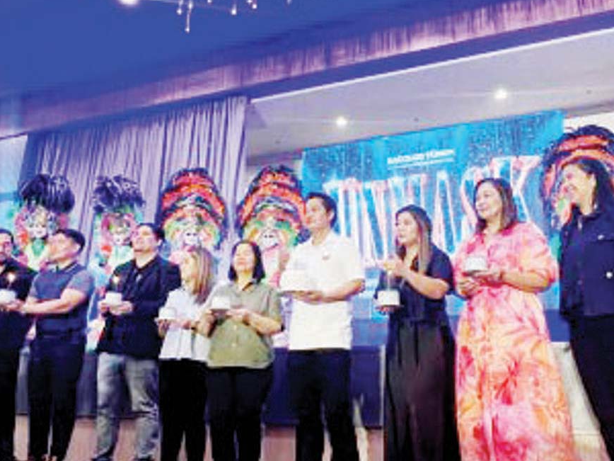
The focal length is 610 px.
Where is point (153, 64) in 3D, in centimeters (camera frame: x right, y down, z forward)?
(-166, -180, 662)

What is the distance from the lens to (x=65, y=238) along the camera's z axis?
12.8 ft

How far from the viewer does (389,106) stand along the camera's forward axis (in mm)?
6725

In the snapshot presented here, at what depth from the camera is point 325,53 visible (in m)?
5.89

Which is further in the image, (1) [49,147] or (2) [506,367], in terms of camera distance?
(1) [49,147]

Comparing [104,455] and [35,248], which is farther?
[35,248]

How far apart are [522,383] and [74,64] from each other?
5.96 metres

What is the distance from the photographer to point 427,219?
284cm

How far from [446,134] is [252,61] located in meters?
2.33

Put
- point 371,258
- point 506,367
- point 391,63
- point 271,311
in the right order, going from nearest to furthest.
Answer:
point 506,367 < point 271,311 < point 391,63 < point 371,258

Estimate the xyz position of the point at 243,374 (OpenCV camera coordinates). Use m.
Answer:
(-0.30, 0.70, 2.97)

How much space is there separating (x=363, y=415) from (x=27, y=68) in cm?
550

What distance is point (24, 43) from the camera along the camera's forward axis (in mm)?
6232

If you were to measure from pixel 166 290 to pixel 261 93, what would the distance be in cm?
331

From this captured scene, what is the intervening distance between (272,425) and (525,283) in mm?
1933

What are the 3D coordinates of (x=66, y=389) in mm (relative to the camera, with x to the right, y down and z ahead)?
(-1368, 900, 3527)

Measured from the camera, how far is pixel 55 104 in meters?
7.20

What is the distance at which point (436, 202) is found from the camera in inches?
258

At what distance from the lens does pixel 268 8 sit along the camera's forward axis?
561 centimetres

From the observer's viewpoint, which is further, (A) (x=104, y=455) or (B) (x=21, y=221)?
(B) (x=21, y=221)

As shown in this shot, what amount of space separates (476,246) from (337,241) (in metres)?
0.78

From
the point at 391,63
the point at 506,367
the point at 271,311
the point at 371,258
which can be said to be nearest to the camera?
the point at 506,367

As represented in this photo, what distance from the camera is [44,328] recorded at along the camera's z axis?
364 cm
